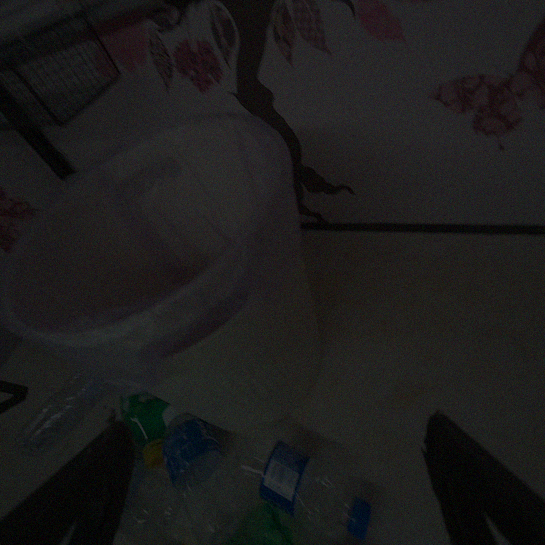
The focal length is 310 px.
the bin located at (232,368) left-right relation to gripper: left
